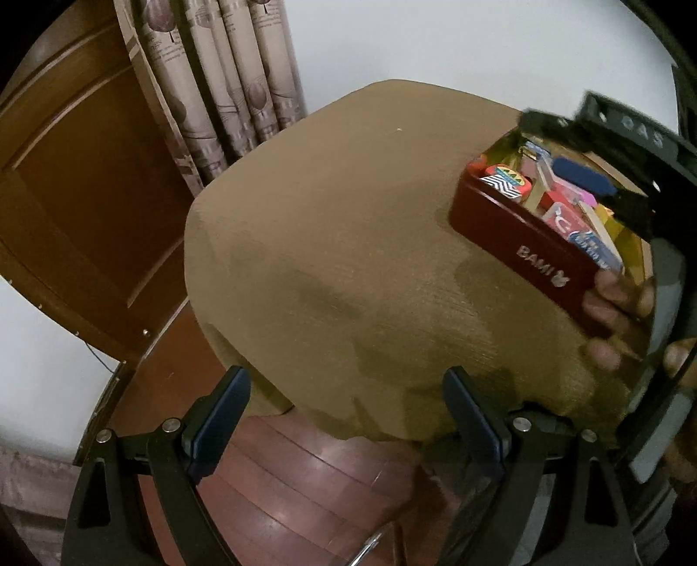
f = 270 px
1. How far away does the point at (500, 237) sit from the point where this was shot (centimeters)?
Looks like 16.6cm.
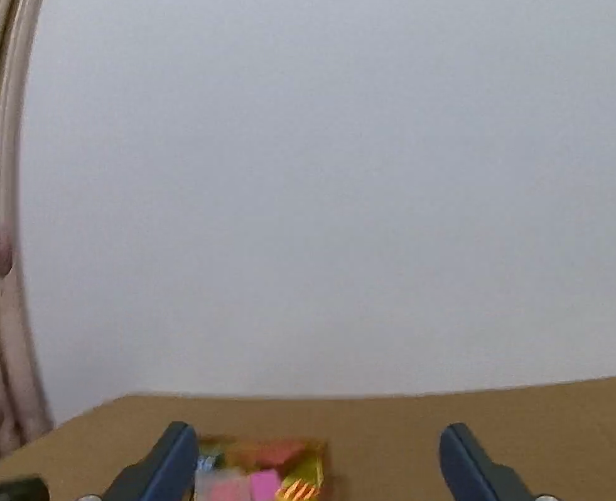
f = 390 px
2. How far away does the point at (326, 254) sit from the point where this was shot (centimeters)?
Looks like 62.2cm.
